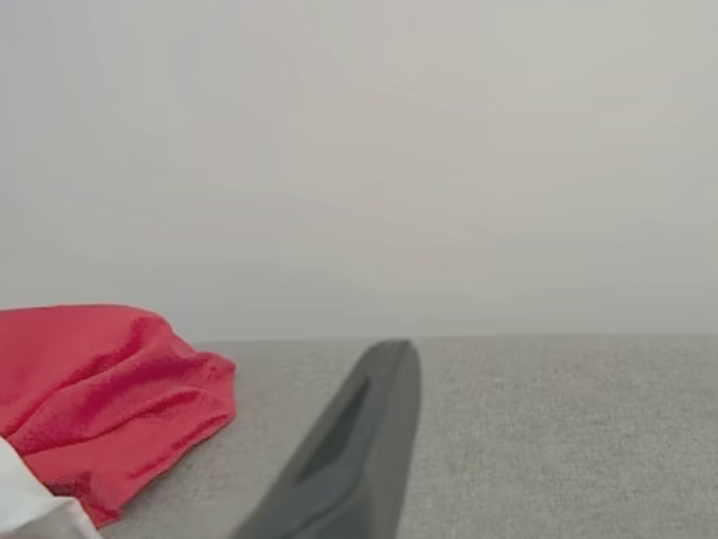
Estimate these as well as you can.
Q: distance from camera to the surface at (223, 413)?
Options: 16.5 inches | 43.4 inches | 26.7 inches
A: 16.5 inches
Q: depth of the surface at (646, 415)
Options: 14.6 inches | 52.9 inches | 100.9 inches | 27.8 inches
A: 14.6 inches
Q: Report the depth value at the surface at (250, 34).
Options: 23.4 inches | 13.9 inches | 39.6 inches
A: 23.4 inches
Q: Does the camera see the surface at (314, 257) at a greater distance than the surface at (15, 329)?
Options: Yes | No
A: Yes
